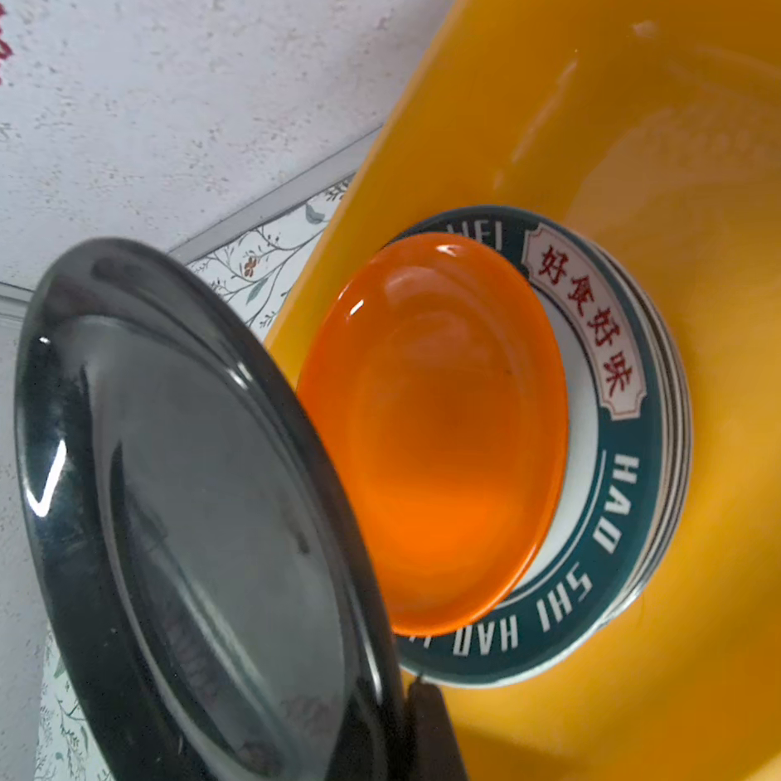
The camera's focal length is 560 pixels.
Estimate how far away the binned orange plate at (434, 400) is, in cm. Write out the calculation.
Real size ≈ 13.6 cm
Edge pixels: (380, 251), (515, 582)
Apparent size = sqrt((515 - 380)^2 + (582 - 251)^2) = 357 px
Distance from the camera = focal length * real size / apparent size = 560 * 13.6 / 357 = 21.3 cm
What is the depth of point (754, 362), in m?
0.206
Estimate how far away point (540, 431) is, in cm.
18.8
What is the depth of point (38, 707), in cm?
66.7
